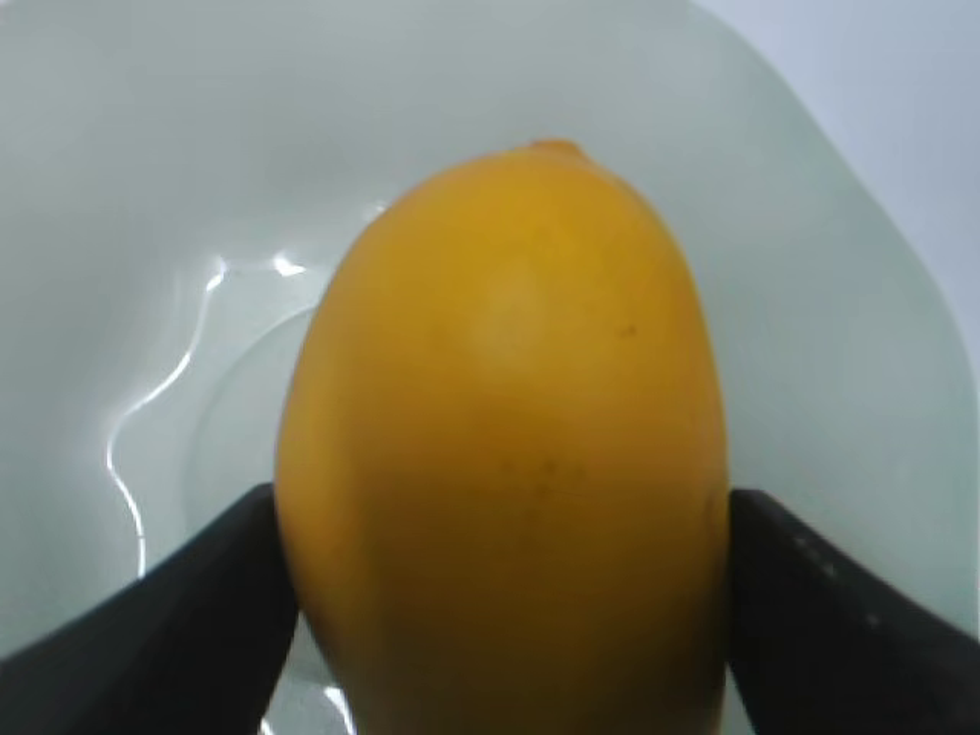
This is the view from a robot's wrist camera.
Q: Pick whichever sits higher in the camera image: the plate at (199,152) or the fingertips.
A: The plate at (199,152)
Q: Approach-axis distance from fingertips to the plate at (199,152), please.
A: Approximately 0.057 m
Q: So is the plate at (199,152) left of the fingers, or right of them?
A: Left
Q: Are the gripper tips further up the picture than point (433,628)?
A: Yes
